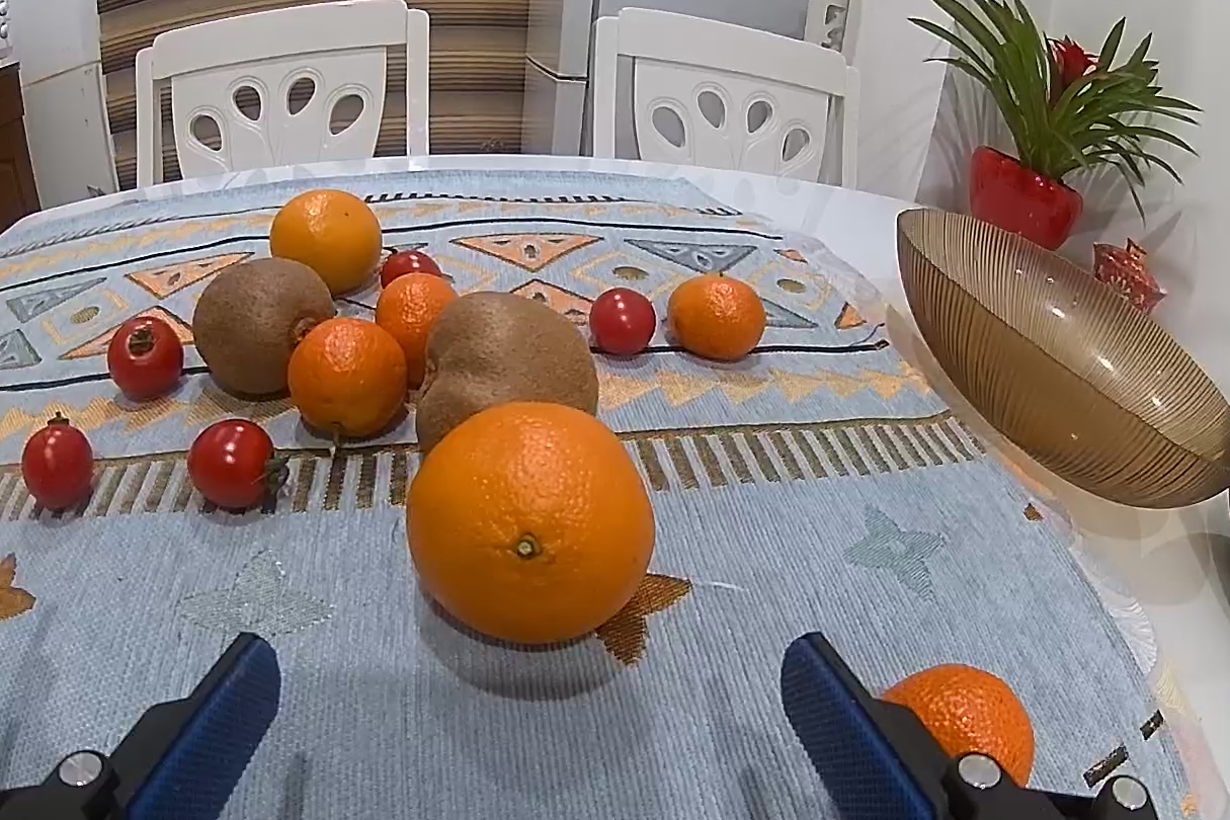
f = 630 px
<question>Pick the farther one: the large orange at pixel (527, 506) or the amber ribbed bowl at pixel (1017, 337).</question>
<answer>Out of the large orange at pixel (527, 506) and the amber ribbed bowl at pixel (1017, 337), the one further from the camera is the amber ribbed bowl.</answer>
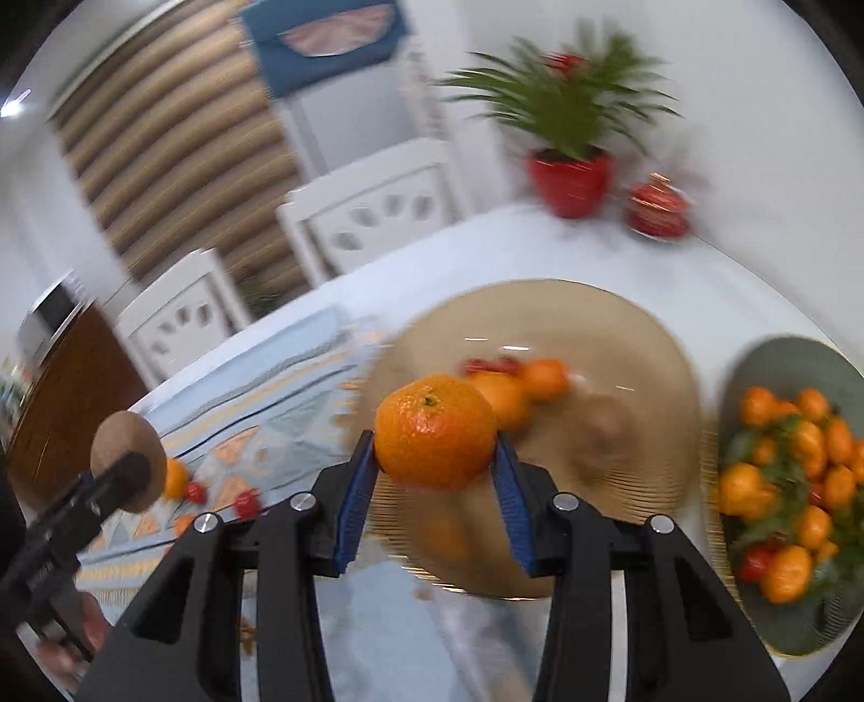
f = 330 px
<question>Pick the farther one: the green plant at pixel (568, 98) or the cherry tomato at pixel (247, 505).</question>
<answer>Out of the green plant at pixel (568, 98) and the cherry tomato at pixel (247, 505), the one further from the camera is the green plant.</answer>
